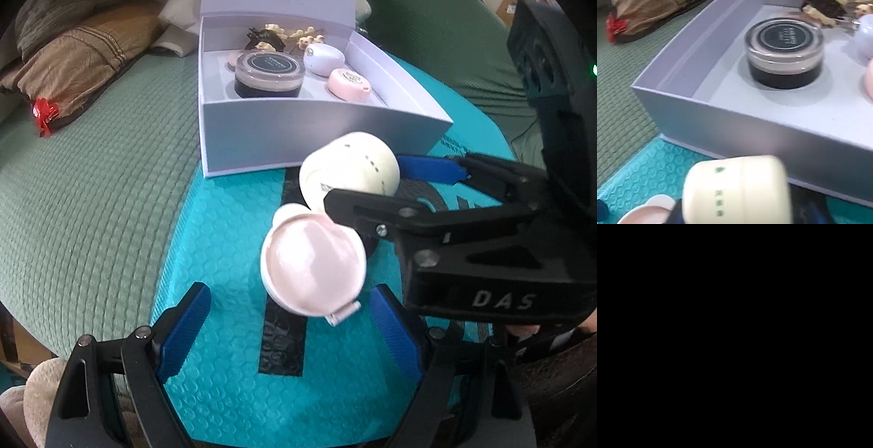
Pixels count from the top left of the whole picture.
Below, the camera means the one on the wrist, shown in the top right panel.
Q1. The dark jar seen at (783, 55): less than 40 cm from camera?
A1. yes

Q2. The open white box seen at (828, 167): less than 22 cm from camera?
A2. yes

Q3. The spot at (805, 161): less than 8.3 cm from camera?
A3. no

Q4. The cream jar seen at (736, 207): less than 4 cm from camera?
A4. no

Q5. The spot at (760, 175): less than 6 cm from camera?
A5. no

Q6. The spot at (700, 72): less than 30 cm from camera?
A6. yes

